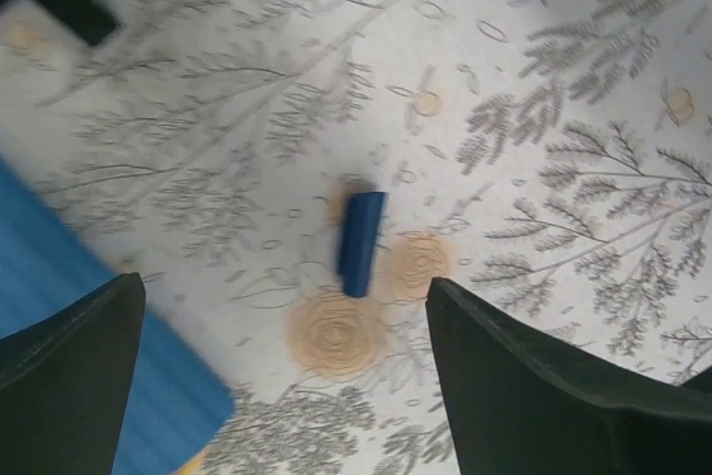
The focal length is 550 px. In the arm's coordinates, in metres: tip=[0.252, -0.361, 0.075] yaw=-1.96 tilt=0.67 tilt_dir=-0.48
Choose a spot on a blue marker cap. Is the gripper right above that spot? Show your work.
Blue marker cap: pixel (361, 241)
Spot straight below the gripper: (277, 231)
Offset right in the picture ~ 0.031 m
Offset up in the picture ~ -0.002 m
Picture right, in the arm's axes = (cos(yaw), sin(yaw)) = (cos(-1.96), sin(-1.96)) = (-0.379, -0.925)
Picture up, in the arm's axes = (-sin(yaw), cos(yaw)) = (0.925, -0.379)
Move = offset right * picture right + offset up * picture up = 0.031 * (-0.379, -0.925) + (-0.002) * (0.925, -0.379) = (-0.014, -0.028) m
New position = tip + move = (0.252, -0.361) + (-0.014, -0.028) = (0.238, -0.389) m
Length of the move = sqrt((-0.014)**2 + (-0.028)**2) = 0.031 m
Lined up (within 0.02 m)? 0.031 >= 0.02, so no
